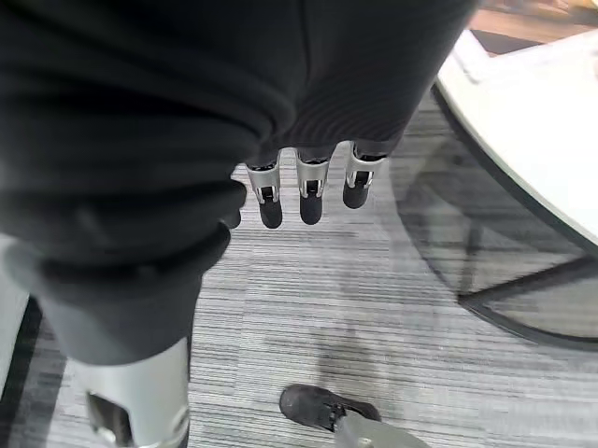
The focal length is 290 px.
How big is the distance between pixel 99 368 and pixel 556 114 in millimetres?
374

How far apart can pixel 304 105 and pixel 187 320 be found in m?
0.065

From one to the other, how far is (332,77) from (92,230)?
6.0 cm

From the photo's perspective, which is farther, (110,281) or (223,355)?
(223,355)

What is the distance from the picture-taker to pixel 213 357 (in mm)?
628

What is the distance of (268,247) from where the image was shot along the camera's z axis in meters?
0.658

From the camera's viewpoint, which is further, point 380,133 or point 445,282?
point 445,282

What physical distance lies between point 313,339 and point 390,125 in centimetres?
56.1

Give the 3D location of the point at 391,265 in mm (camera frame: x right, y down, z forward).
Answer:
(218, 55, 600)

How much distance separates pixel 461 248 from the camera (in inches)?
22.90

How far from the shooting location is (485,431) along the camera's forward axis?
0.513 meters

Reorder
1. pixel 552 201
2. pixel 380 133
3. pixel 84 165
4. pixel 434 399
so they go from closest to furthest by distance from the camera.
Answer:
pixel 84 165, pixel 380 133, pixel 552 201, pixel 434 399

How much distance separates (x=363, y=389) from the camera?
56.2cm

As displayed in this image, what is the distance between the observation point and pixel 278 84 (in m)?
0.061

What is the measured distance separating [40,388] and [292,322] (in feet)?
1.969

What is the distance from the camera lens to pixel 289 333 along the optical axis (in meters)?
0.609

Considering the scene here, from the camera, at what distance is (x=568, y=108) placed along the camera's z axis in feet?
0.845

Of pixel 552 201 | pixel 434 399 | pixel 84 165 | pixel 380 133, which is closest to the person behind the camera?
pixel 84 165

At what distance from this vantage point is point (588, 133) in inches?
9.80

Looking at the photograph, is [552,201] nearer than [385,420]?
Yes

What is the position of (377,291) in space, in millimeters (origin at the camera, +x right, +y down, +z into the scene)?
(188, 107, 594)

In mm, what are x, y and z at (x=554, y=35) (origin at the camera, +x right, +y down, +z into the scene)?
(256, -192, 273)

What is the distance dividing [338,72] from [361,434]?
17.34 inches
